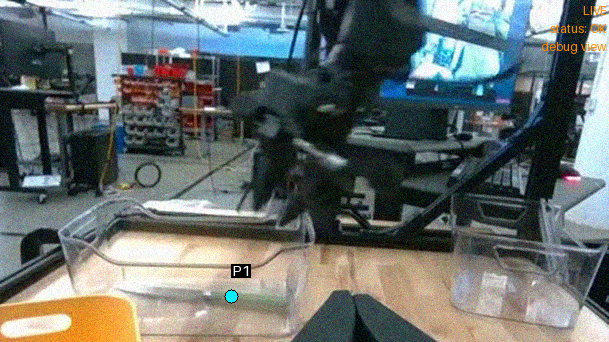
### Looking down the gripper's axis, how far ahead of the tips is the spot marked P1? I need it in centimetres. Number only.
28.8

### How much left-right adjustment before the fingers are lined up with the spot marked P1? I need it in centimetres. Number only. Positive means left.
9.2

